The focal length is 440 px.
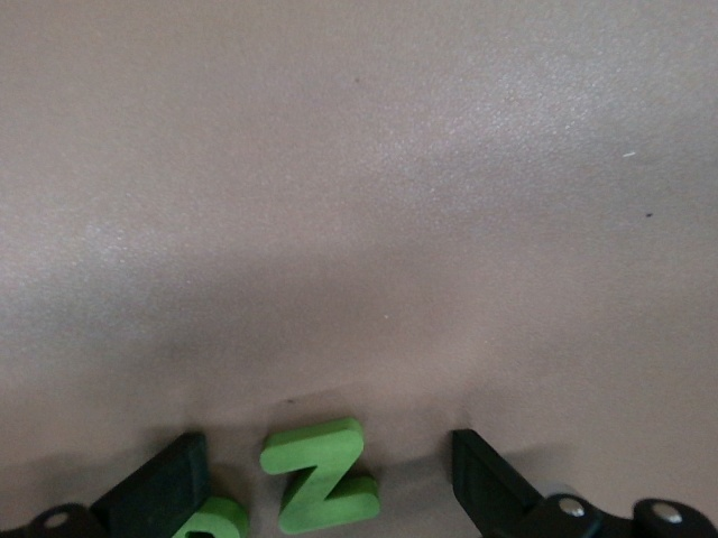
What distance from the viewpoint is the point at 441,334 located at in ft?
0.434

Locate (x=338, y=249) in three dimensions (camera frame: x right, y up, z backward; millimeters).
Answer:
(-7, 6, -129)

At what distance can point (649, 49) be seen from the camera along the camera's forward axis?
12.3cm

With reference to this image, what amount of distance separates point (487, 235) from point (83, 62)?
0.127m

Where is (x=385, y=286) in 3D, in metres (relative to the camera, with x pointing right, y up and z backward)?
(0.007, -0.005, -0.131)

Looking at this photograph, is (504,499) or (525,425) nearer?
(504,499)

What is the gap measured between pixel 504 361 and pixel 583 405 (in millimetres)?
29

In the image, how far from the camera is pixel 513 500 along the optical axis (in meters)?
0.102

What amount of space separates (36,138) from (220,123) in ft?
0.178

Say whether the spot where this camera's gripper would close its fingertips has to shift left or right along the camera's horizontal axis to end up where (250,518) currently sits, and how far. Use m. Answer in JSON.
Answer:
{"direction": "left", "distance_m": 0.025}

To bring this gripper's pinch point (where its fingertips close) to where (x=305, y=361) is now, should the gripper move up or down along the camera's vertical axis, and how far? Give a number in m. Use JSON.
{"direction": "up", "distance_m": 0.032}

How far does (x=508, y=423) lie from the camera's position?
0.445ft

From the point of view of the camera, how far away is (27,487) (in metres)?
0.138

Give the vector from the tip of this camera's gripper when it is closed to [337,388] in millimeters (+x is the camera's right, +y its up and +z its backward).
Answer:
(3, 23, 29)

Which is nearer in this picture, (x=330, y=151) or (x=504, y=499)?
(x=504, y=499)

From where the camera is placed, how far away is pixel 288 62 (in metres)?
0.123

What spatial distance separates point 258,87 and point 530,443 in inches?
5.35

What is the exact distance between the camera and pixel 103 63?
0.405ft

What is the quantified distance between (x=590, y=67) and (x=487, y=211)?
1.97 inches

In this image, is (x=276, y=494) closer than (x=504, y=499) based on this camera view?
No

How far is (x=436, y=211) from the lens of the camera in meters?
0.128

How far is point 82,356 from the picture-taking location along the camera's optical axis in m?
0.133

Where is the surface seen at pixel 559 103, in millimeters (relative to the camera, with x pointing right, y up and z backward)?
(57, 48, -125)

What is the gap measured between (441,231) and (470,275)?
0.016 metres

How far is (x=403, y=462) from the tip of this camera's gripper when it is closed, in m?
0.036
